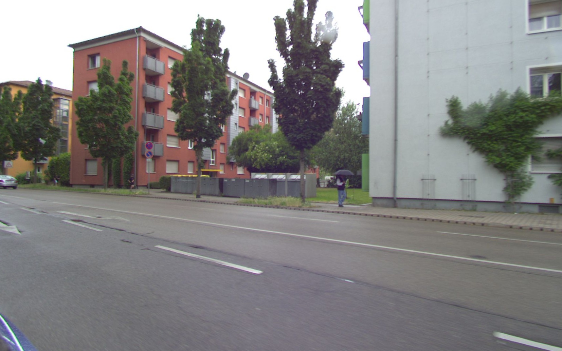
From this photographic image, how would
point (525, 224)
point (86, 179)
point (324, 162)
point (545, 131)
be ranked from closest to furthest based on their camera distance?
1. point (525, 224)
2. point (545, 131)
3. point (86, 179)
4. point (324, 162)

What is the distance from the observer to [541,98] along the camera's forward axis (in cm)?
1344

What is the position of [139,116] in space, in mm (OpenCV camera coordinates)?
(-13698, -5594, 32532)

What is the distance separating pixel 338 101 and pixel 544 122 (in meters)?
8.42

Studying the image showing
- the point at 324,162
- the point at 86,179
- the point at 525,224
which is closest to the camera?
the point at 525,224

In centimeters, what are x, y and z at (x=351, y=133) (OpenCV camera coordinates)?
(891, -520, 4256)

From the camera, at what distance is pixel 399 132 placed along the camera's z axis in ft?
51.7

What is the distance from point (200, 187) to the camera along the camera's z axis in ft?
71.7

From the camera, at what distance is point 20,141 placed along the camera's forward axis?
3685 cm

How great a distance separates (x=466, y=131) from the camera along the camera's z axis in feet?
47.1

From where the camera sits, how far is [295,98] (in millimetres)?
15529

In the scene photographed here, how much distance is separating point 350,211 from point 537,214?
23.5ft

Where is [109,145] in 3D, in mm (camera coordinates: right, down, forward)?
(-14296, -2458, 28162)

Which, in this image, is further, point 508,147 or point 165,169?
point 165,169

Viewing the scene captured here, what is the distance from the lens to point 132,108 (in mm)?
32913

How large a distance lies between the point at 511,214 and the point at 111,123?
88.5 ft

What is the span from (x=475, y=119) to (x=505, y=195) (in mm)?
3261

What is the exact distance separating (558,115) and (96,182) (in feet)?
122

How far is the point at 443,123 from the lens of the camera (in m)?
15.0

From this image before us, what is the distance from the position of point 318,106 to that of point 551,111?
29.6 ft

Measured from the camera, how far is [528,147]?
13522 millimetres

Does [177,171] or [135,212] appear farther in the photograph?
[177,171]

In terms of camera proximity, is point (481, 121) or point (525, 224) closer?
point (525, 224)
